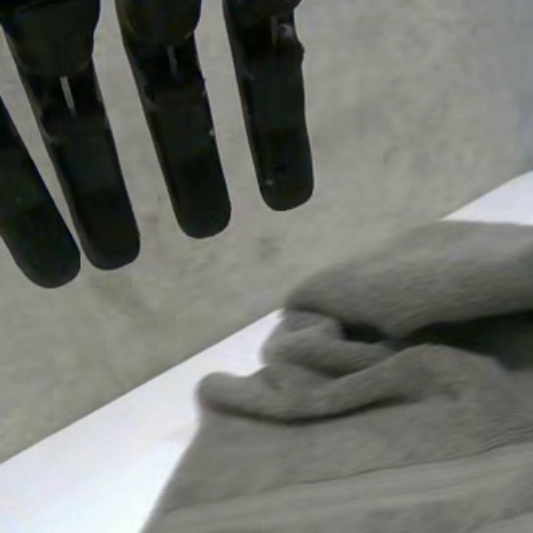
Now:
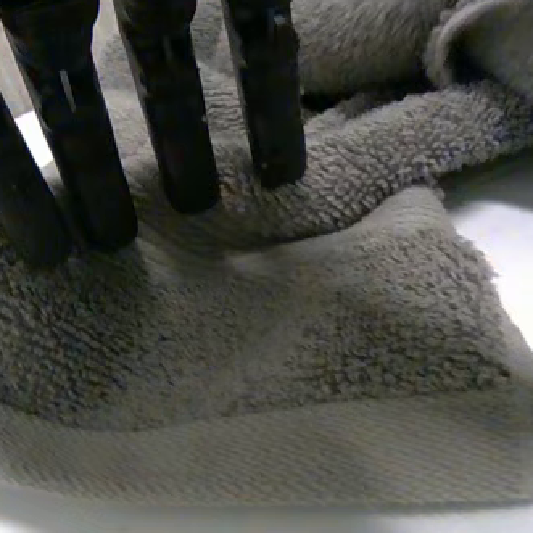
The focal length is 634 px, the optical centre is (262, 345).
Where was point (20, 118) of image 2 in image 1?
[128, 396]
